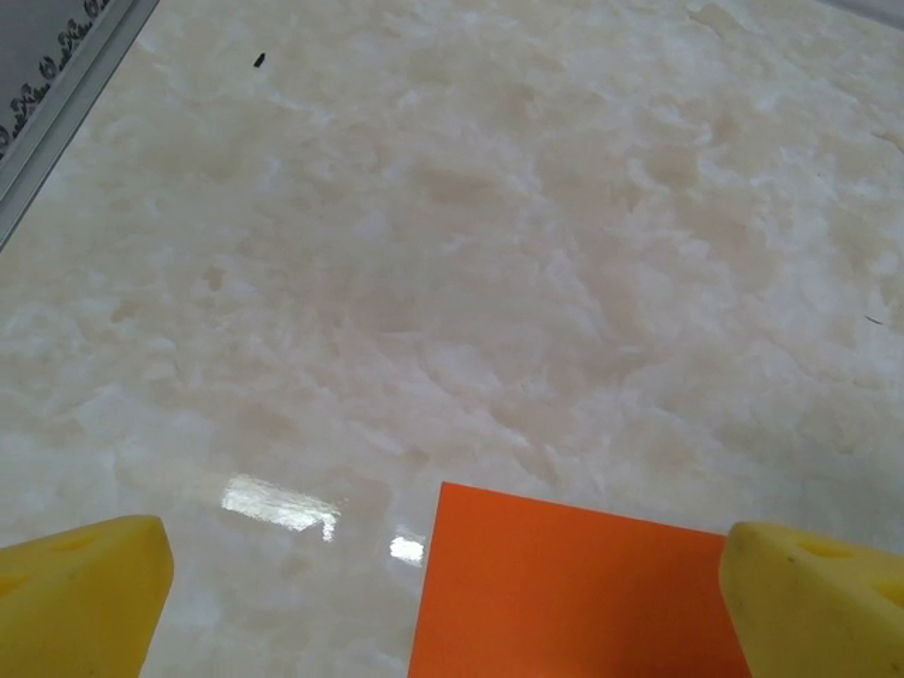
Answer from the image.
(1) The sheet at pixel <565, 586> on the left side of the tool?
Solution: no
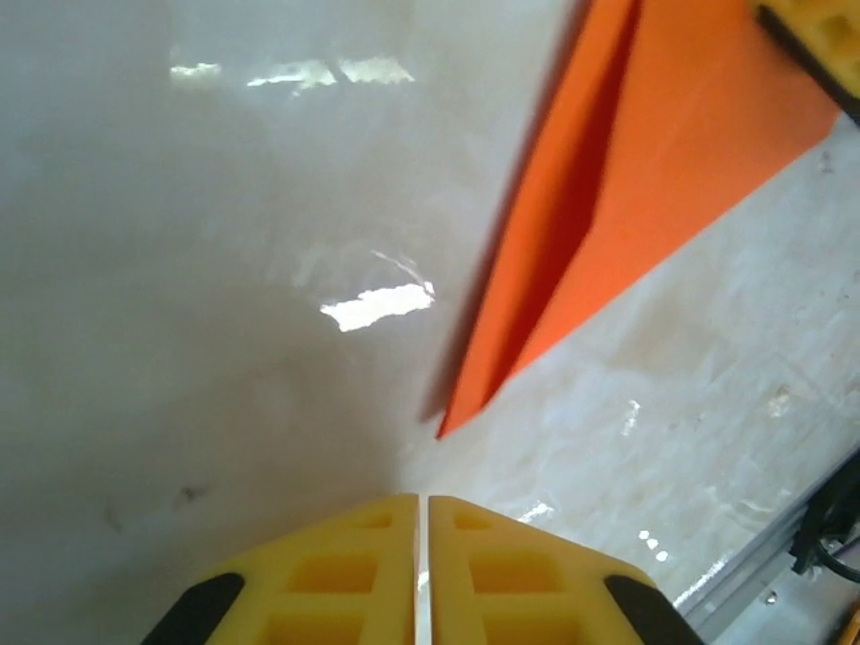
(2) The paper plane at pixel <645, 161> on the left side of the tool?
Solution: no
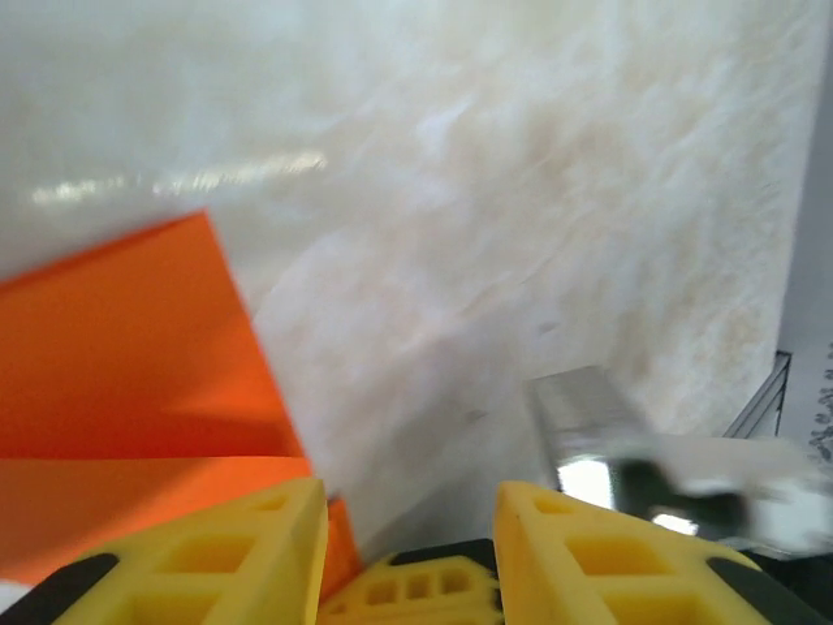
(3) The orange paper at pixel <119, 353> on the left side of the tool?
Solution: yes
